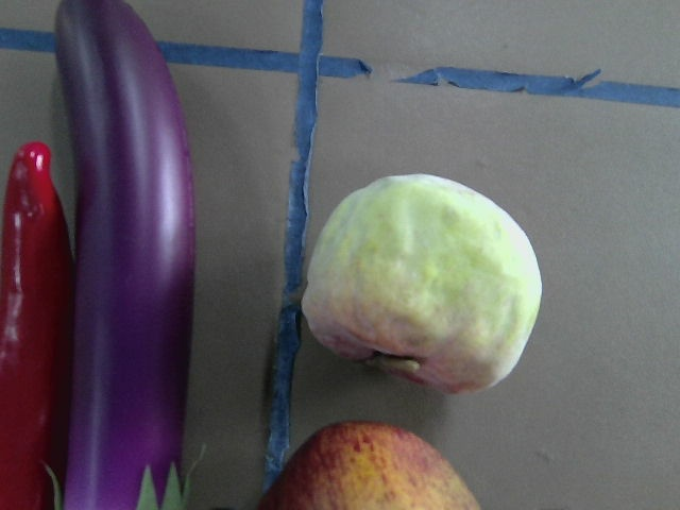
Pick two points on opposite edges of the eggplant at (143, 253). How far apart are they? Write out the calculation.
True size ≈ 4.0 cm
Edge pixels: (76, 255), (193, 252)
Size in the image = sqrt((193 - 76)^2 + (255 - 252)^2) = 117 px
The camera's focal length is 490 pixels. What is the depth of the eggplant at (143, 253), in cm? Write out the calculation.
Depth = focal length * true size / size in the image = 490 * 4.0 / 117 = 16.8 cm
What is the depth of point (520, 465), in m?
0.201
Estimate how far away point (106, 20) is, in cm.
18.9
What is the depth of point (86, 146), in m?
0.177
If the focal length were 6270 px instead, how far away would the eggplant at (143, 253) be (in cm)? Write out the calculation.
Depth = focal length * true size / size in the image = 6270 * 4.0 / 117 = 214.4 cm
